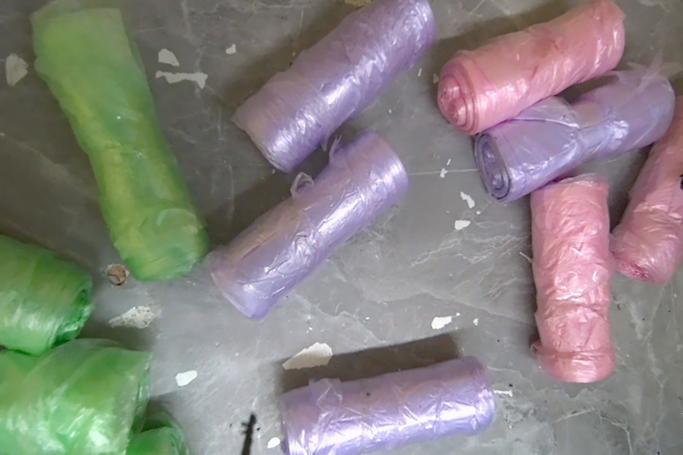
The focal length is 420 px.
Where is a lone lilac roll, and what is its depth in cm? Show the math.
Location: (389, 410)
Opposite edges: (282, 434), (491, 383)
Span in pixels = √((491 - 282)² + (434 - 383)²) = 215 px
Actual span ≈ 10.6 cm
Distance = focal length × actual span / span in pixels = 420 × 10.6 / 215 = 20.7 cm
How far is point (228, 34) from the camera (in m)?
0.21
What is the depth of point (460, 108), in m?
0.21
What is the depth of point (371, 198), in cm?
19.3
